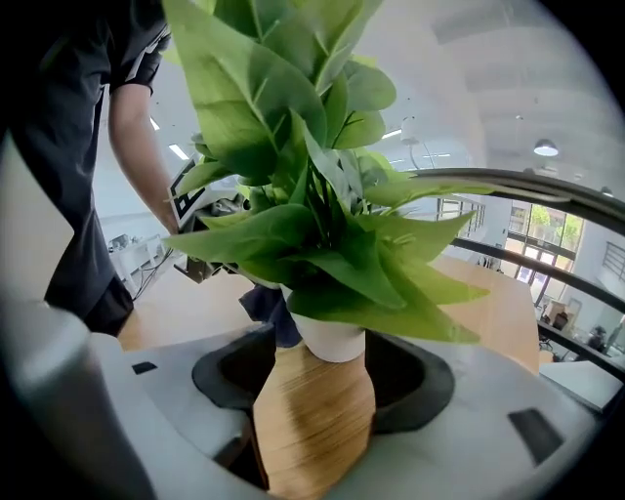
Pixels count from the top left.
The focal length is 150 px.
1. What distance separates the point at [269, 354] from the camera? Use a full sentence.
The estimated depth of the point at [269, 354] from the camera is 0.083 meters.
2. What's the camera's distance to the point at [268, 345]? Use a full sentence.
In camera coordinates, the point at [268, 345] has a depth of 0.085 meters.
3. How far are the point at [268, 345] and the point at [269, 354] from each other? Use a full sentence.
Going straight from the point at [268, 345] to the point at [269, 354] covers 0.006 meters.
